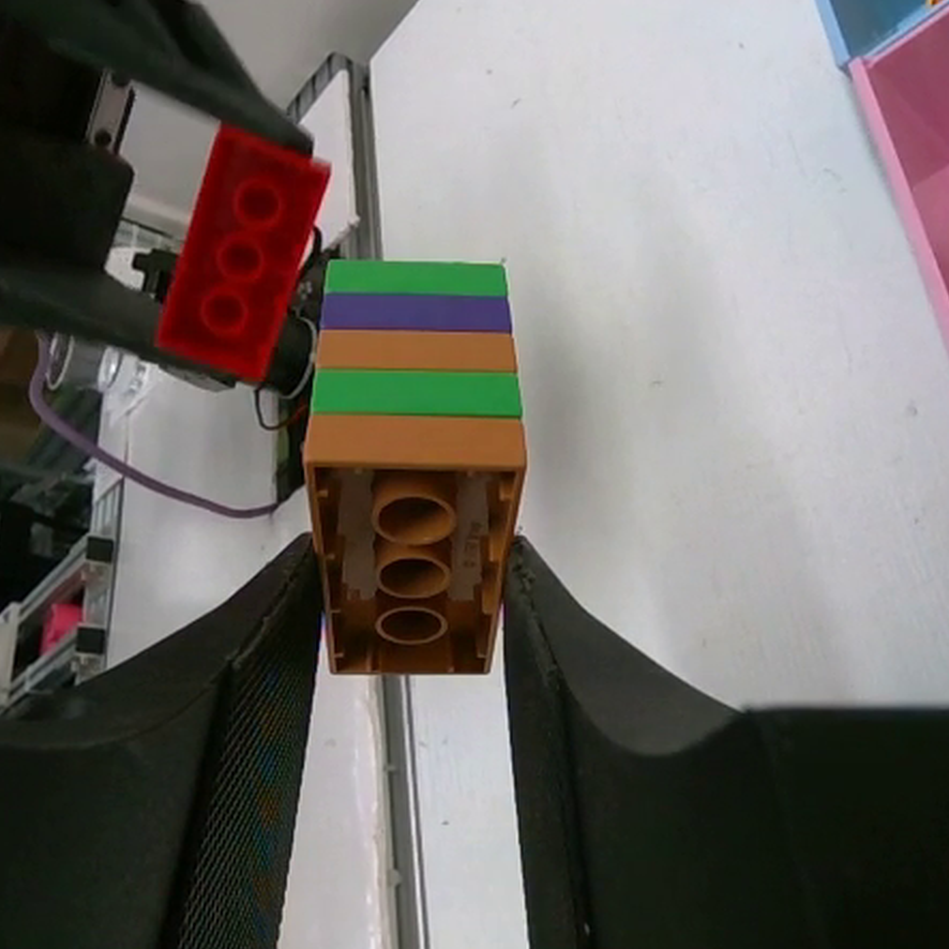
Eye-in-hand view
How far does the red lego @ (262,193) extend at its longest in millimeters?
approximately 65 mm

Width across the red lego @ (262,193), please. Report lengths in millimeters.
approximately 31 mm

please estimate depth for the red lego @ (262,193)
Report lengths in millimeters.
approximately 231 mm

